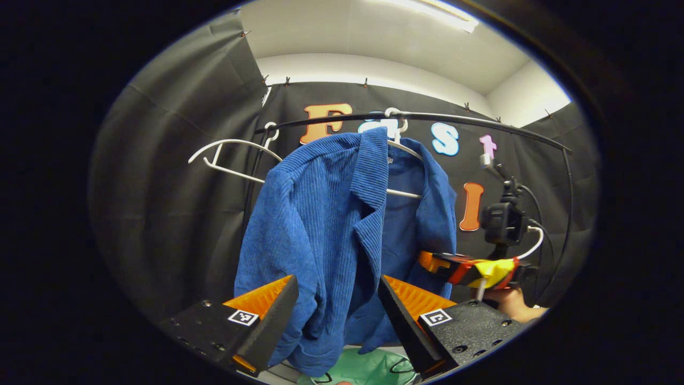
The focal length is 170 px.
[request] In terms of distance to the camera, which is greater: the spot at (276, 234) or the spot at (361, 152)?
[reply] The spot at (361, 152).
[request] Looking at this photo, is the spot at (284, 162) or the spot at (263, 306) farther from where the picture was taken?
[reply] The spot at (284, 162).
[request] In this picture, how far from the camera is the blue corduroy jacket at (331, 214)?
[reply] Roughly 20.8 cm.
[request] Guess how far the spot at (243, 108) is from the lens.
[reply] Roughly 69.2 cm.
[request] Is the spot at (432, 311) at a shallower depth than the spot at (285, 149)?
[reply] Yep.
